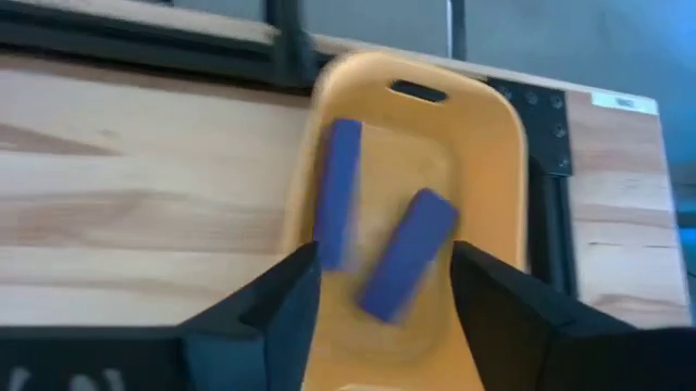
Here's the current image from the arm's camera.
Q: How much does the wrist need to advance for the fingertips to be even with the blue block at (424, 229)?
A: 9.1 cm
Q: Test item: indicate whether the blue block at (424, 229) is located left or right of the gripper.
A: right
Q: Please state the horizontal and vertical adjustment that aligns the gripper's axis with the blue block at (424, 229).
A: 3.2 cm to the right, then 3.4 cm down
